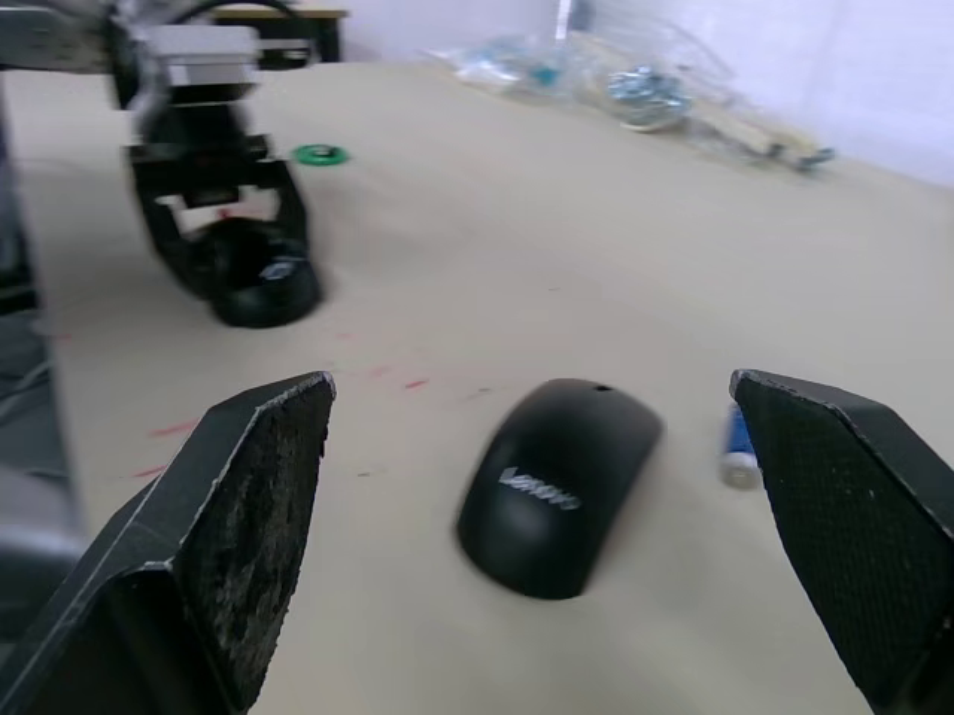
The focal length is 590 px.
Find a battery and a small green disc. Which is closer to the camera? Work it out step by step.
Battery: pixel (740, 469), depth ≈ 23.0 cm
Small green disc: pixel (316, 155), depth ≈ 51.5 cm
Depths: 23.0 < 51.5
Answer: battery
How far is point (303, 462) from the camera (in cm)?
8.8
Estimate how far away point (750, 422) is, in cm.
9.8
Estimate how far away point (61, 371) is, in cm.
25.7
